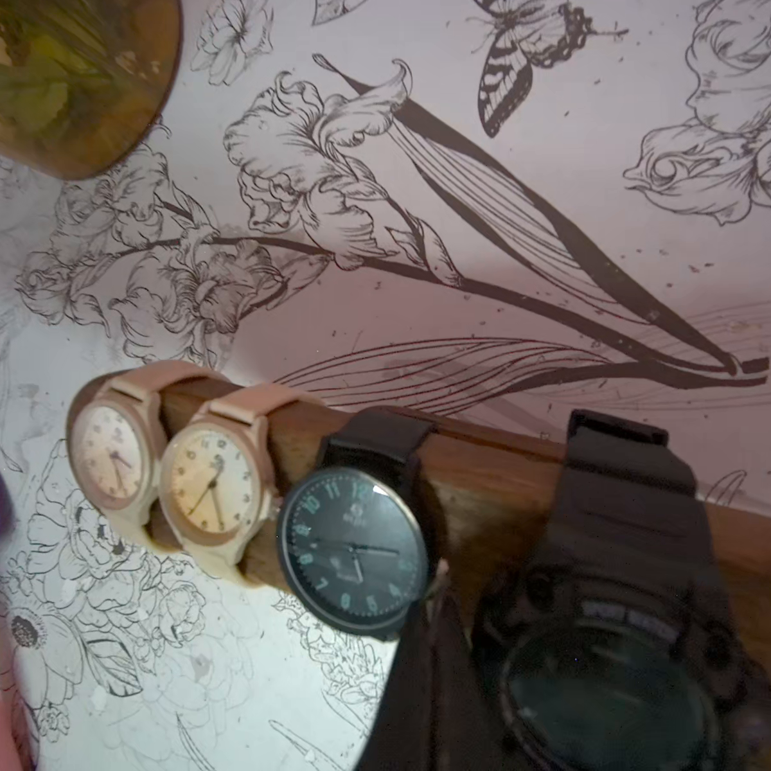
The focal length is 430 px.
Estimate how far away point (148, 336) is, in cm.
24.6
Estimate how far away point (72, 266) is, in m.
0.27
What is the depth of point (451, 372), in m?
0.19
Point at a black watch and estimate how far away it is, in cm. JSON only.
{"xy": [356, 528], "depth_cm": 10.4}
